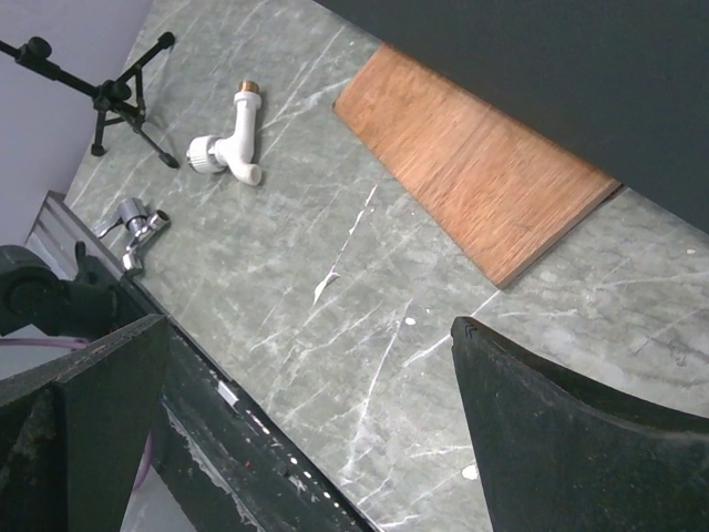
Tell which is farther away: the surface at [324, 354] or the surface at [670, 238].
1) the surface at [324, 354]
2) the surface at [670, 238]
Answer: 1
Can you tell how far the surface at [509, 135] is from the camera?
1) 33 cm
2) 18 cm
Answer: 1
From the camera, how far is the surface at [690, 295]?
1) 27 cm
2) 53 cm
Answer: 1
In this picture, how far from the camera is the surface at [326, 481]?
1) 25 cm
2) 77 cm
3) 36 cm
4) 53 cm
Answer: 3
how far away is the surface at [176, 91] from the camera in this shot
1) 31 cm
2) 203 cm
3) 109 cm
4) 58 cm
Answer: 4
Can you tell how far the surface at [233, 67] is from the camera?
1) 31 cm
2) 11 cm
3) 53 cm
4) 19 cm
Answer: 3
